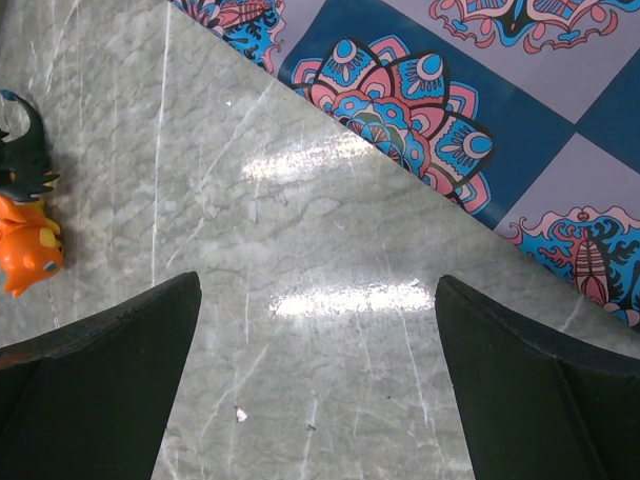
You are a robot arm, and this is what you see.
Prompt: Find the depth of point 106,431.
Response: 92 mm.

Prompt: Report the depth value at point 83,140.
Response: 278 mm.

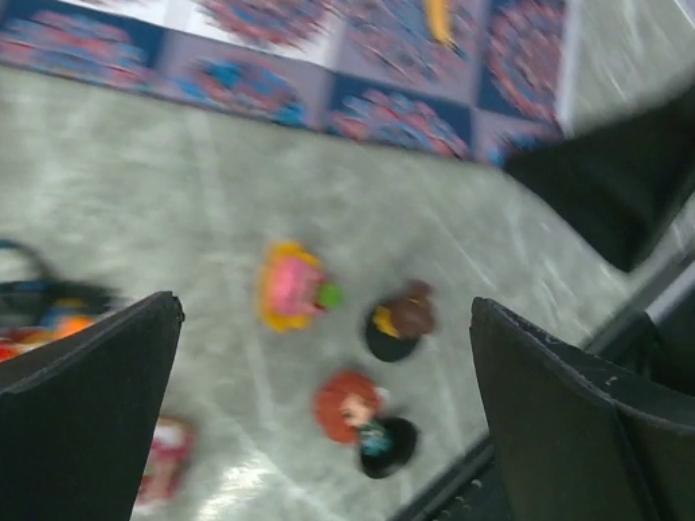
Prompt: Find the depth of point 581,514.
Response: 80 mm.

Prompt: Report the depth value at point 114,465.
Response: 110 mm.

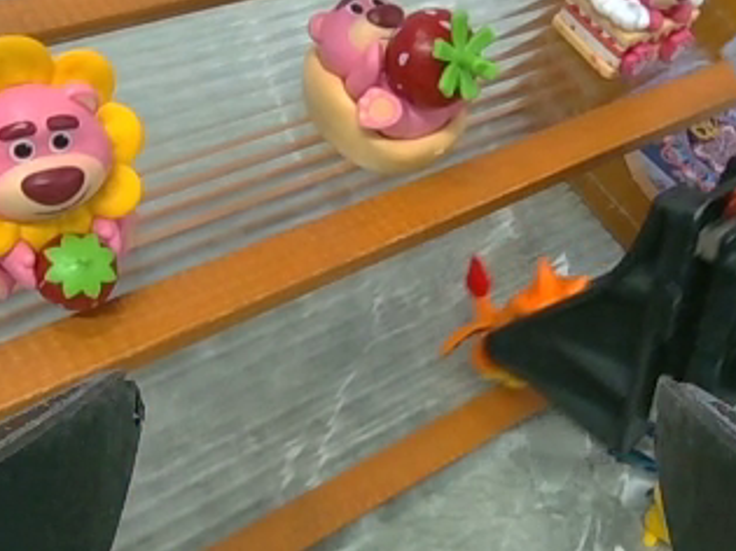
Prompt: Find the depth of point 265,68.
Response: 331 mm.

Prompt: Report the depth value at point 148,489.
Response: 394 mm.

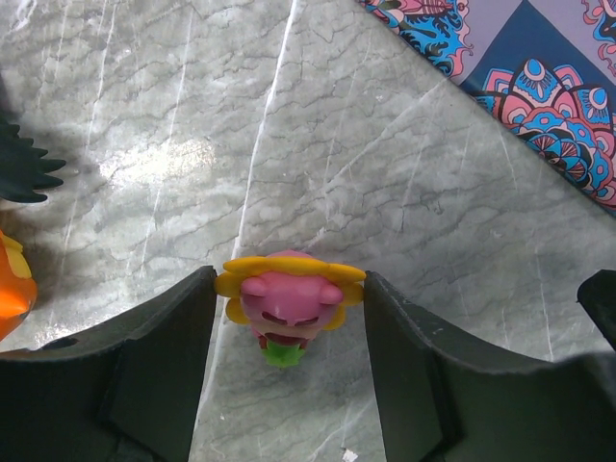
Prompt: Find the depth of point 507,38.
Response: 173 mm.

Prompt: Report the depth value at point 580,51.
Response: 178 mm.

